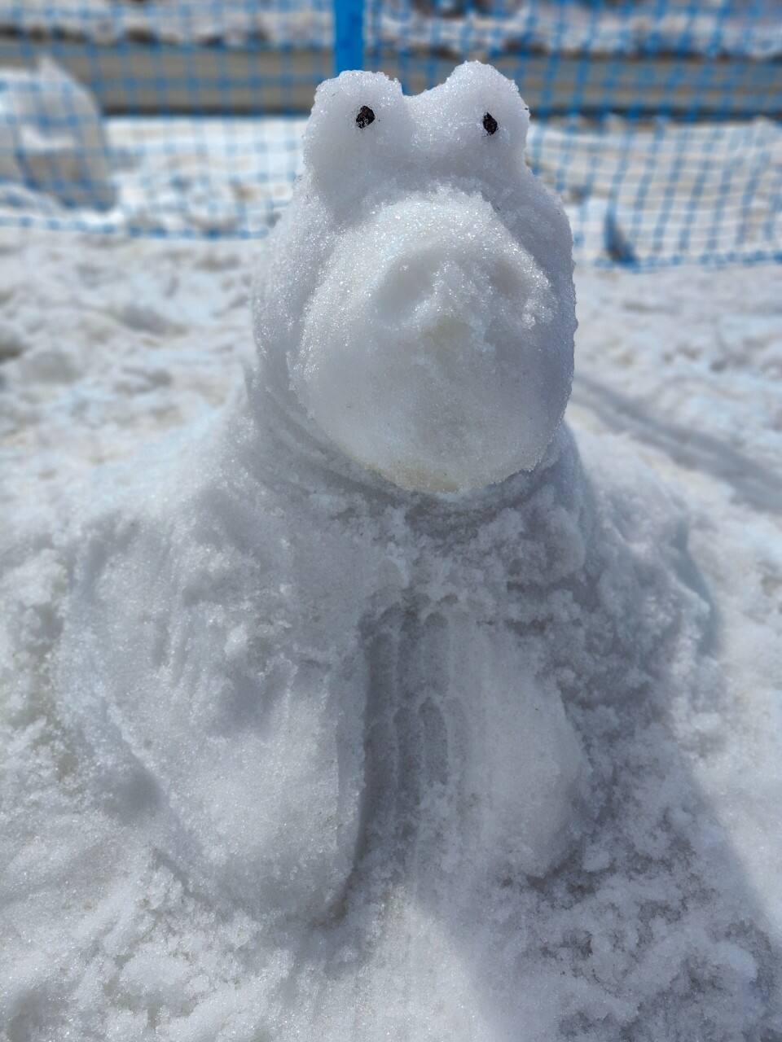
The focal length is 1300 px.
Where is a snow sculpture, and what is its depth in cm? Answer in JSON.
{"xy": [358, 539], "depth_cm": 91.7}
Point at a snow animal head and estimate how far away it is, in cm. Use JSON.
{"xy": [420, 283], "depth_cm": 78.5}
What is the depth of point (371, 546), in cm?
91.7
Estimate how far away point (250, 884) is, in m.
0.874
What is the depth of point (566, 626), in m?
0.958
